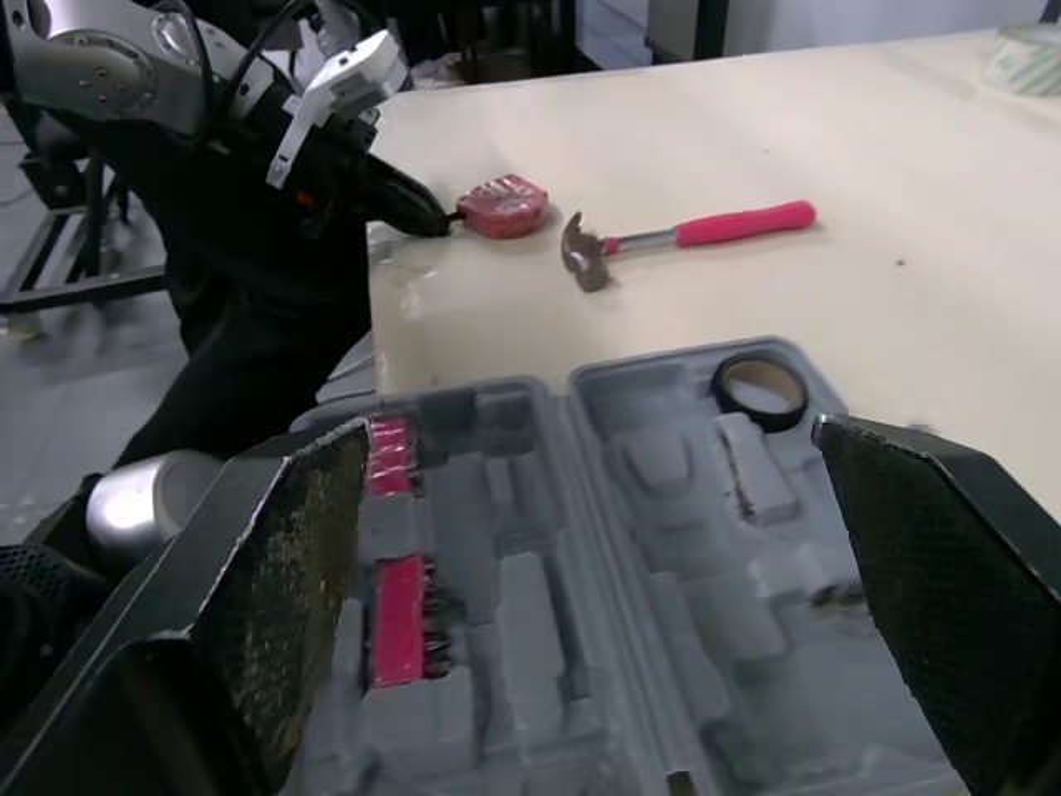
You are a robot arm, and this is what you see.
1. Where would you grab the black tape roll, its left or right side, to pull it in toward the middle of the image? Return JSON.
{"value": "left"}
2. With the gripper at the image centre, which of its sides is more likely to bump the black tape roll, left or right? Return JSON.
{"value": "right"}
